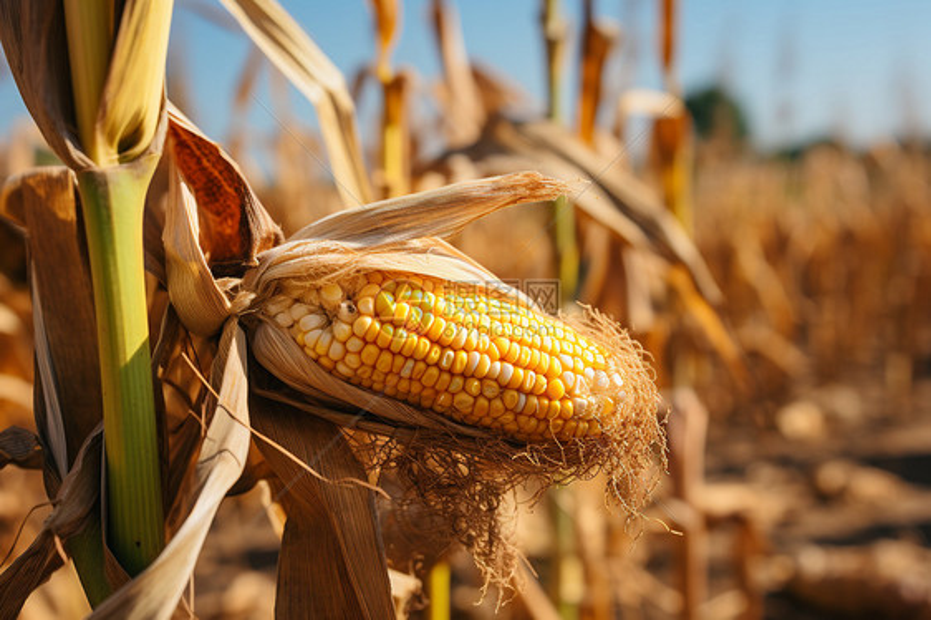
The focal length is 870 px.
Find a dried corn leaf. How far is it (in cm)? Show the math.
Position in the image: (433, 209)
Edge pixels: (290, 239), (572, 186)
Apparent size = √((572 - 290)² + (239 - 186)²) = 287 px
Real size ≈ 12.7 cm
Depth = focal length × real size / apparent size = 870 × 12.7 / 287 = 38.5 cm
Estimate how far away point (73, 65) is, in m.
0.33
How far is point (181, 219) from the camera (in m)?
0.37
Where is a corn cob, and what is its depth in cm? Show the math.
Position in the image: (458, 352)
Edge pixels: (269, 302), (623, 398)
Apparent size = √((623 - 269)² + (398 - 302)²) = 367 px
Real size ≈ 15.9 cm
Depth = focal length × real size / apparent size = 870 × 15.9 / 367 = 37.7 cm
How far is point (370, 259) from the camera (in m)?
0.38
